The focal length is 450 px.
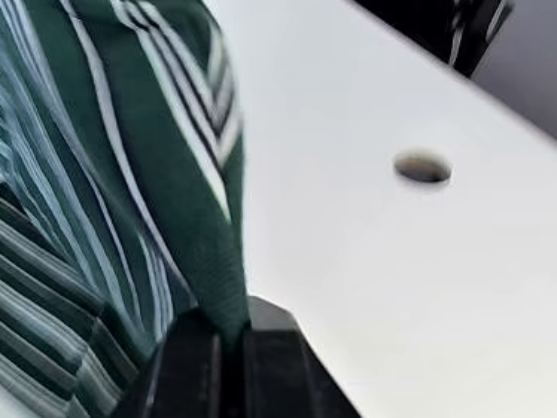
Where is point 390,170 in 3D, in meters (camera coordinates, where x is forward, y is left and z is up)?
(0.392, -0.094, 0.031)

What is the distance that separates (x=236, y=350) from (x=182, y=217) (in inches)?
1.04

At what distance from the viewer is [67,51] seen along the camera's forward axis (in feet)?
0.356

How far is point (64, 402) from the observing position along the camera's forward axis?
221 mm

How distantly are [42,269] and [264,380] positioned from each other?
25.9 cm

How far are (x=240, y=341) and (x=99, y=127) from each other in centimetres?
6.2

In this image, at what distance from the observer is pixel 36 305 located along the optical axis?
0.260 meters

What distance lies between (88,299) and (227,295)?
0.696 feet

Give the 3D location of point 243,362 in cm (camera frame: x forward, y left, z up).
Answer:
(6.9, 0.6, -2.4)

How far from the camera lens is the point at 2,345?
0.799 feet

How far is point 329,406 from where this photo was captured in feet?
0.205

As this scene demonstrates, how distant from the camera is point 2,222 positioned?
0.305m

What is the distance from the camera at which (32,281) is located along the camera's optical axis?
0.271m

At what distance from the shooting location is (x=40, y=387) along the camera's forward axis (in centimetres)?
22.7

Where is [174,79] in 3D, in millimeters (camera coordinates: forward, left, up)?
(91, 21, 25)

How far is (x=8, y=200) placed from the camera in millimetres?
319
